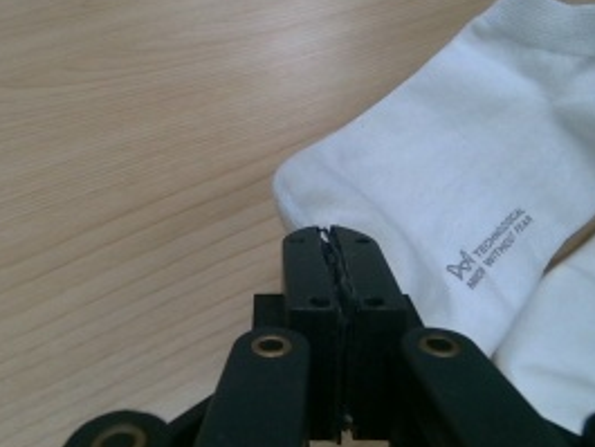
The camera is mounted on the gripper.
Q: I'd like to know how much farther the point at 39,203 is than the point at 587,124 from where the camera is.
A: 27 mm, approximately.
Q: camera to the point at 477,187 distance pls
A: About 156 mm from the camera.
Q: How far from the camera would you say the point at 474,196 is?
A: I'd estimate 153 mm.
